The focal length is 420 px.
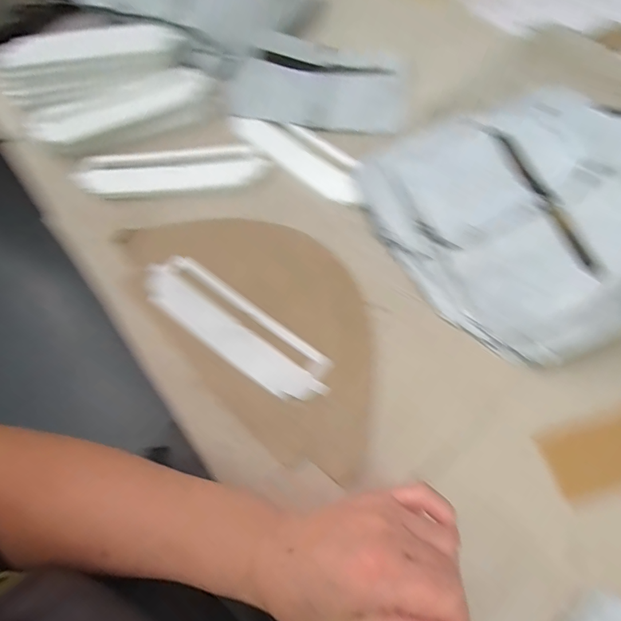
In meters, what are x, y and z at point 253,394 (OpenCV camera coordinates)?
(-0.046, 0.069, 0.348)

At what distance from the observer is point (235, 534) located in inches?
10.86

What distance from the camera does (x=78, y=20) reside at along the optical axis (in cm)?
57.6

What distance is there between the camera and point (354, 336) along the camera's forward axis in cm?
36.9

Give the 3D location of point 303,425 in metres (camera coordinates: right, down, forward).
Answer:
(-0.005, 0.091, 0.337)

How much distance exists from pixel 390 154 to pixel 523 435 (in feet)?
0.938

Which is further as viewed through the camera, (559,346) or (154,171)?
(154,171)

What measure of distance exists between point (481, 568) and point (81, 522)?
10.60 inches

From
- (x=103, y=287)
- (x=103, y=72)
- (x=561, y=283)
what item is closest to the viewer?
(x=561, y=283)

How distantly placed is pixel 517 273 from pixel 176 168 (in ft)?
1.155

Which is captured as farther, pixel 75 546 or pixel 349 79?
pixel 349 79

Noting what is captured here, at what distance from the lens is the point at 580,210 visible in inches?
13.19

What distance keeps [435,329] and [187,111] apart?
359mm

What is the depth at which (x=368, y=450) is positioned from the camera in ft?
1.078

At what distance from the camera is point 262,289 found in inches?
16.86

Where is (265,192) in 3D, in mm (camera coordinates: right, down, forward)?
(-46, -120, 432)

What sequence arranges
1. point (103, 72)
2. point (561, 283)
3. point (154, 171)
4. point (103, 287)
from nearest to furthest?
point (561, 283), point (103, 287), point (154, 171), point (103, 72)

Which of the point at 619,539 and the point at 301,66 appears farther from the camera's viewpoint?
the point at 301,66

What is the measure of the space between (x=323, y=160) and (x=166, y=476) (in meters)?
0.321

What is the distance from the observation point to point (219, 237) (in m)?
0.430

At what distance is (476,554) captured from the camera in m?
0.305

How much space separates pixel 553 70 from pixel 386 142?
199 millimetres

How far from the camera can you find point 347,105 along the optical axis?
1.550 feet
